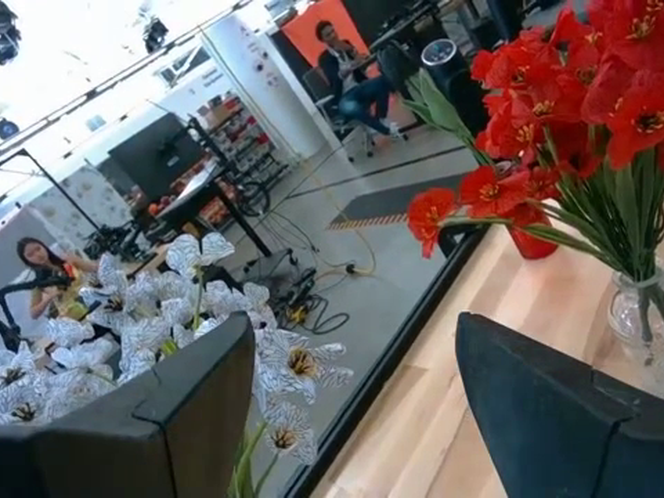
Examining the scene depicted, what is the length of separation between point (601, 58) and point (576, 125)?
0.112 ft

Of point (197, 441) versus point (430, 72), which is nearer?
point (197, 441)

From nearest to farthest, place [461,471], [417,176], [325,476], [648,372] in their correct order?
1. [648,372]
2. [461,471]
3. [325,476]
4. [417,176]

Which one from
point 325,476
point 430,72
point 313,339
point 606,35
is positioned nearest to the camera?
point 606,35

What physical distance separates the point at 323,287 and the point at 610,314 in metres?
2.74

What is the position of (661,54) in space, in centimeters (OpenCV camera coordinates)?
(15.0, -8.8, 20.8)

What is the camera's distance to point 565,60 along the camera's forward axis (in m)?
0.24

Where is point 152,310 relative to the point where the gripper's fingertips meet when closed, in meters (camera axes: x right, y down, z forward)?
(-0.096, 0.011, 0.111)

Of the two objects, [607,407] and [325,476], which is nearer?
[607,407]

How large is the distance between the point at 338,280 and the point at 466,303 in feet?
7.90

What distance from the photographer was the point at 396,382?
0.57 m

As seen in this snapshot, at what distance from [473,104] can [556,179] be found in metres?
1.45

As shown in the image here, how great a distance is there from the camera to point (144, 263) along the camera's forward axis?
2865 mm

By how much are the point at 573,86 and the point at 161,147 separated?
3.31 metres

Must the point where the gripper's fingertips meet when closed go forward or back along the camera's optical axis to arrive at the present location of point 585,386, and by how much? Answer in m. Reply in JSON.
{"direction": "back", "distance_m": 0.040}

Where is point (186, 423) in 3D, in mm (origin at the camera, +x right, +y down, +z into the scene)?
(-21, 25, 64)

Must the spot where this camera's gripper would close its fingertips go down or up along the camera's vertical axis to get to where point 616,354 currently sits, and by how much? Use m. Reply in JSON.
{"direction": "down", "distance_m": 0.080}

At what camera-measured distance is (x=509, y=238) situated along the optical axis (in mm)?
680

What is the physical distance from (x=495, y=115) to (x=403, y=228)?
2.81 m

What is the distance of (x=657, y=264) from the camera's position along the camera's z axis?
0.32 metres

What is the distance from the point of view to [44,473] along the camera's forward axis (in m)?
0.04

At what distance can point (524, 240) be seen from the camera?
600 mm

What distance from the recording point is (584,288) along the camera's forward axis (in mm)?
516

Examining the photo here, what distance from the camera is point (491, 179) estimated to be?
0.28m

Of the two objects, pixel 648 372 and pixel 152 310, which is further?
pixel 648 372

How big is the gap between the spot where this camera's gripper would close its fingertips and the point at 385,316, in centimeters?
227.0

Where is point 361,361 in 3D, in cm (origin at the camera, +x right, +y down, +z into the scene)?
(13.9, 54.1, 215.0)
